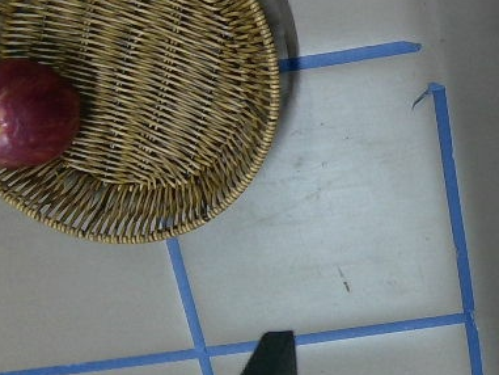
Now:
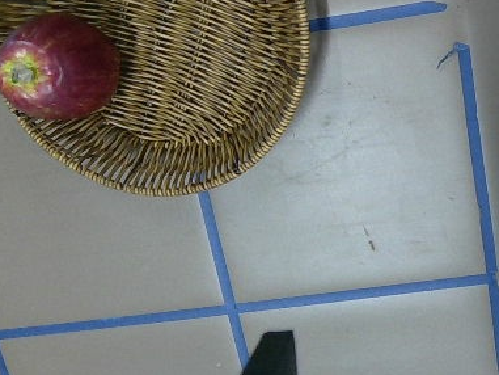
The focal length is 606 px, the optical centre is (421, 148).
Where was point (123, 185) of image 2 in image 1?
[85, 233]
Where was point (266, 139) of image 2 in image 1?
[236, 185]
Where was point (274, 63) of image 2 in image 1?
[243, 105]
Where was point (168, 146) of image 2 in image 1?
[132, 189]
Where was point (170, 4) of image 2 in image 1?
[133, 44]
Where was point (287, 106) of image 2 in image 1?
[257, 151]
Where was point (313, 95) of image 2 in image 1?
[284, 135]
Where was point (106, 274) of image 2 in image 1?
[69, 320]
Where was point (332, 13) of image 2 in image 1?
[302, 53]
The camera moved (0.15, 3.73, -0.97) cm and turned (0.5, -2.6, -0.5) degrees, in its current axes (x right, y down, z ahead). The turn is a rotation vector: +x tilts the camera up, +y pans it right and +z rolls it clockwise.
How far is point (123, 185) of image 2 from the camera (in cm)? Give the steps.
Same point in image 1: (85, 233)
Lens distortion: small
Without the rotation = (85, 233) rotated by (-0.5, 2.6, 0.5) degrees = (119, 234)
Parallax in y = 234 - 185 = 49 px
Pixels from centre = 234 - 148 = 86 px
Depth = (focal length · move down - pixels from centre · move ahead) / parallax = (606 · 3.73 - 86 · (-0.97)) / 49 = (2260.38 - (-83.42)) / 49 = 2343.8 / 49 = 47.8 cm
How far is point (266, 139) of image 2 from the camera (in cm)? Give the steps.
Same point in image 1: (236, 185)
Lens distortion: small
Without the rotation = (236, 185) rotated by (-0.5, 2.6, 0.5) degrees = (265, 188)
Parallax in y = 188 - 139 = 49 px
Pixels from centre = 188 - 148 = 40 px
Depth = (focal length · move down - pixels from centre · move ahead) / parallax = (606 · 3.73 - 40 · (-0.97)) / 49 = (2260.38 - (-38.8)) / 49 = 2299.18 / 49 = 46.9 cm
